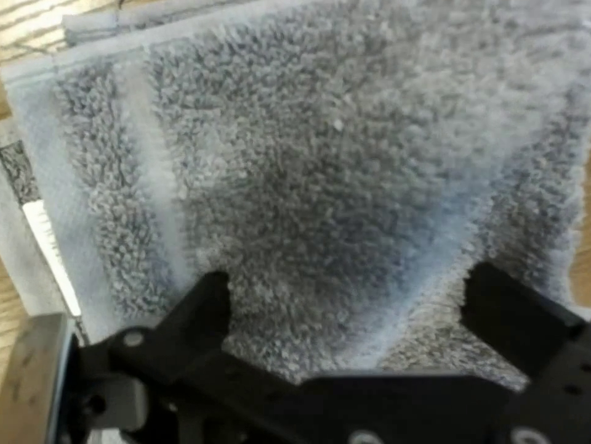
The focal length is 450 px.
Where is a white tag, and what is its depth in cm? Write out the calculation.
Location: (50, 255)
Opposite edges: (31, 202), (80, 316)
Size in pixels = √((80 - 31)² + (316 - 202)²) = 124 px
Physical size ≈ 4.2 cm
Depth = focal length · physical size / size in pixels = 450 · 4.2 / 124 = 15.2 cm
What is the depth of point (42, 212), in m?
0.147
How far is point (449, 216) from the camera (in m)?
0.146
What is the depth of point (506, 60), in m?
0.136
